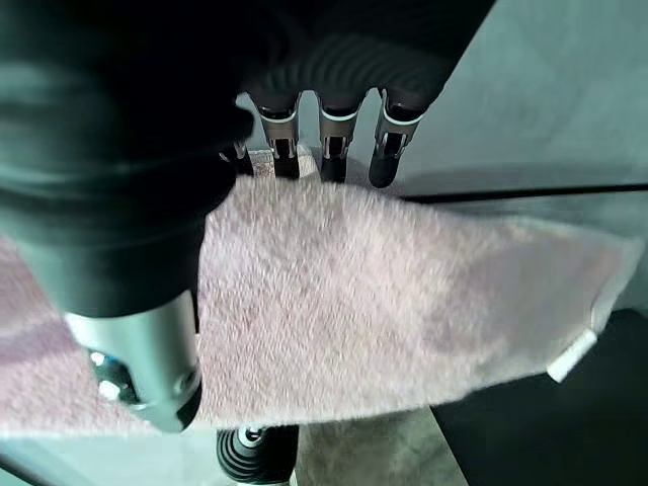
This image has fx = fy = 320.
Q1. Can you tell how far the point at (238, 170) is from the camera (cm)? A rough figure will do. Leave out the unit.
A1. 15

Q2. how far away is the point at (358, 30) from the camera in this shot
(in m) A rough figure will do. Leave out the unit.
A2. 0.06

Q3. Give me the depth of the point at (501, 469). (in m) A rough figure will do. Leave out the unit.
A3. 0.28

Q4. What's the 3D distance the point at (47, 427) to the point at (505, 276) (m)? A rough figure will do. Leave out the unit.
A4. 0.28

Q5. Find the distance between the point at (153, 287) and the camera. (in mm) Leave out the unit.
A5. 61

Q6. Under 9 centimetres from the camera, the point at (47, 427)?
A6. No

